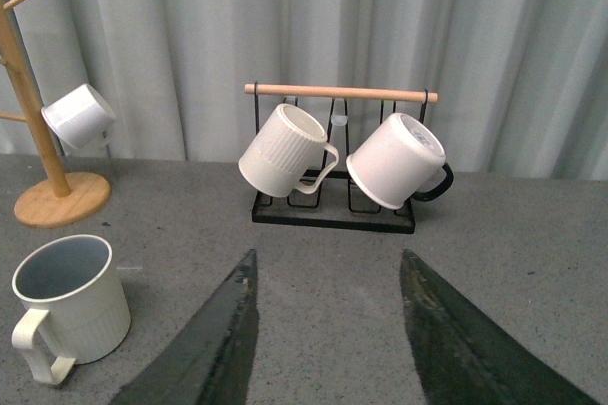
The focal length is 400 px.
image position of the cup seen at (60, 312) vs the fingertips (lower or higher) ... Lower.
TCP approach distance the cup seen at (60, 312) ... 14.8 cm.
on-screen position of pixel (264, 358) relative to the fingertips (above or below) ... Below.
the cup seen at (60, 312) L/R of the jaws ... Left.
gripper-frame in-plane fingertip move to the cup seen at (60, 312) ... Left 19.8 cm, down 19.8 cm.
